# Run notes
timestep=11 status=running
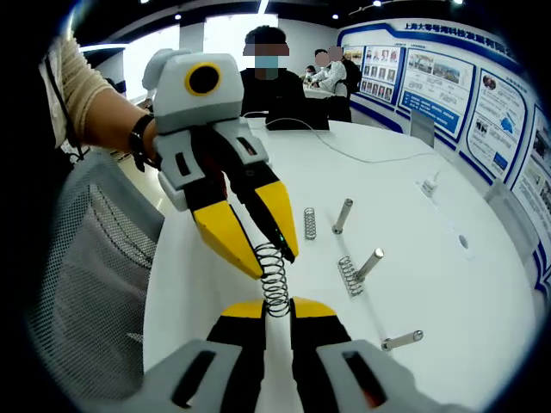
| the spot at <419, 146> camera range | 67.2 cm |
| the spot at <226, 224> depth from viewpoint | 9.1 cm |
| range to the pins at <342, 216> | 23.4 cm |
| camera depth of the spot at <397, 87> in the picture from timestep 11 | 181.4 cm |
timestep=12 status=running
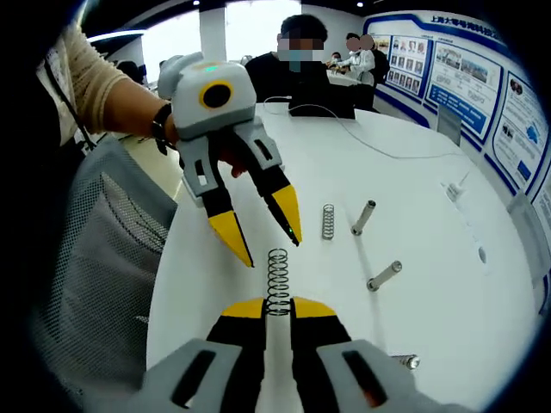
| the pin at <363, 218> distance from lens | 20.8 cm |
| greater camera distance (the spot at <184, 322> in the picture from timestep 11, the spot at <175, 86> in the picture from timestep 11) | the spot at <184, 322> in the picture from timestep 11 |
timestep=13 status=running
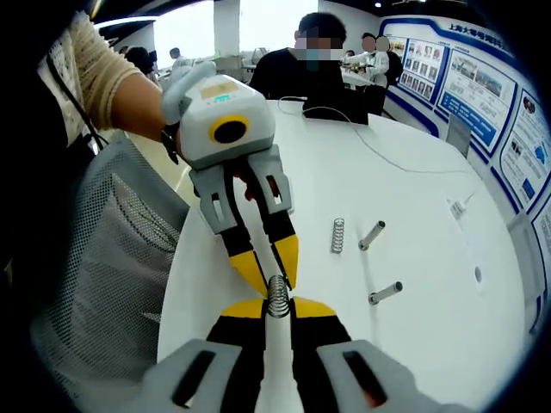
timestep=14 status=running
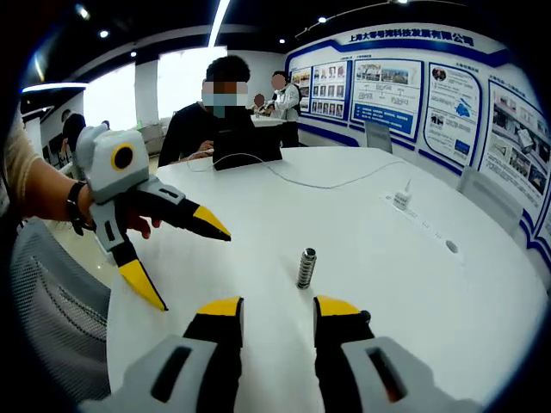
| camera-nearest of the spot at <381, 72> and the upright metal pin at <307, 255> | the upright metal pin at <307, 255> |
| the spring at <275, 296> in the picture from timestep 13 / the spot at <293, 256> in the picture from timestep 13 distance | 3.6 cm |
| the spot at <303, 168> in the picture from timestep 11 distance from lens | 38.2 cm |
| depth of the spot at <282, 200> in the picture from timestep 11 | 10.9 cm |
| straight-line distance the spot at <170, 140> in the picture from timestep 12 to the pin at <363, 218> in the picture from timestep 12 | 25.7 cm |
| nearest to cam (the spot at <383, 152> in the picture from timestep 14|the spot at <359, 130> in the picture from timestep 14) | the spot at <383, 152> in the picture from timestep 14 |
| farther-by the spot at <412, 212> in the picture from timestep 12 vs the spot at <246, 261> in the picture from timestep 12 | 12.7 cm |
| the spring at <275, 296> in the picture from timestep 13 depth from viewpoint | 12.7 cm |
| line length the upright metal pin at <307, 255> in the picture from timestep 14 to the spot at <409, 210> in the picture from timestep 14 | 34.9 cm |
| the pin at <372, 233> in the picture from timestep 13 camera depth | 21.2 cm |
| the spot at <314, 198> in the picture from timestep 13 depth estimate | 29.5 cm |
